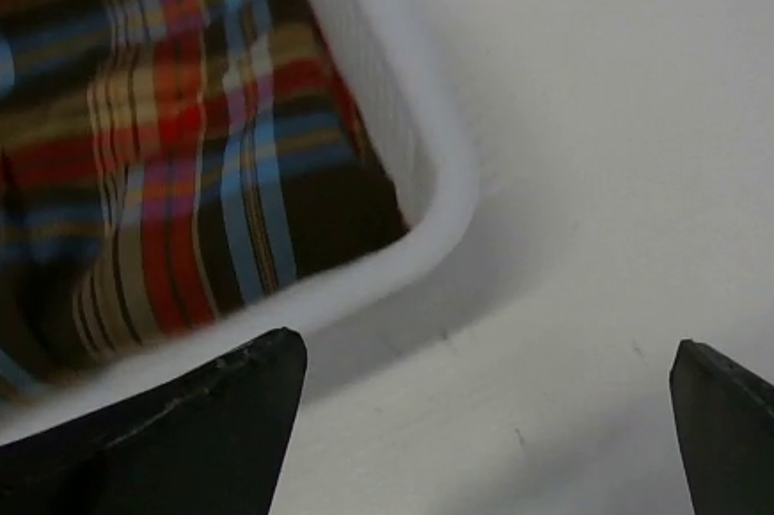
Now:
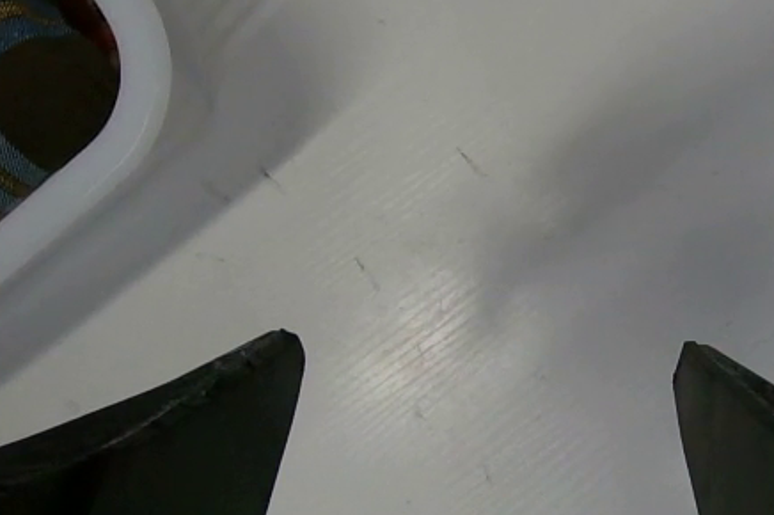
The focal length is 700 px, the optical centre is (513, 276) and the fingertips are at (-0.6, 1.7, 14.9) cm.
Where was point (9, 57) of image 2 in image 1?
[324, 172]
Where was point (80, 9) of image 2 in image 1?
[369, 157]
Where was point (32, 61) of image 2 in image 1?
[339, 179]
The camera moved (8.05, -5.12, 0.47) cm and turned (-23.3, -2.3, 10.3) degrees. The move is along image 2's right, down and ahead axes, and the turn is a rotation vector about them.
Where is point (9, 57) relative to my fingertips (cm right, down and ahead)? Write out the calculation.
Match in image 1: (324, 172)
Lens distortion: small
Corrected for the turn = (324, 172) rotated by (23.3, 2.3, -10.3) degrees = (283, -111)
Shift in x = 283 - 9 = 274 px
Pixels from centre = 283 - 513 = -230 px
Depth = (focal length * move right - pixels from centre * move ahead) / shift = (700 * 8.05 - (-230) * 0.47) / 274 = (5635 - (-108.1)) / 274 = 5743.1 / 274 = 21.0 cm
Right of the camera ≈ -15.3 cm
Down from the camera ≈ -6.7 cm
Offset = (right, down, depth) - fingertips = (-15.3, -6.7, 21.0) - (-0.6, 1.7, 14.9) = (-14.7, -8.4, 6.1) cm
Would closing now pinch that exact spot? no
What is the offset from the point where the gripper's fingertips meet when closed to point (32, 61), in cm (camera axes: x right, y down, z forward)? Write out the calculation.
Match in image 1: (339, 179)
Lens distortion: small
Corrected for the turn = (339, 179) rotated by (23.3, 2.3, -10.3) degrees = (301, -105)
Shift in x = 301 - 32 = 269 px
Pixels from centre = 301 - 513 = -212 px
Depth = (focal length * move right - pixels from centre * move ahead) / shift = (700 * 8.05 - (-212) * 0.47) / 269 = (5635 - (-99.64)) / 269 = 5734.64 / 269 = 21.3 cm
Right of the camera ≈ -14.8 cm
Down from the camera ≈ -6.6 cm
Offset = (right, down, depth) - fingertips = (-14.8, -6.6, 21.3) - (-0.6, 1.7, 14.9) = (-14.2, -8.3, 6.4) cm
Would closing now pinch that exact spot? no
